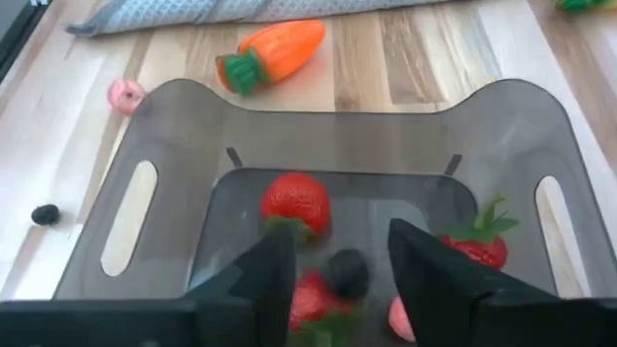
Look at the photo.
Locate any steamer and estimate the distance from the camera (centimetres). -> I can't tell, because I don't see any steamer.
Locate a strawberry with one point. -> (x=295, y=202)
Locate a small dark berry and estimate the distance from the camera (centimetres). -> (x=347, y=273), 18.5 cm
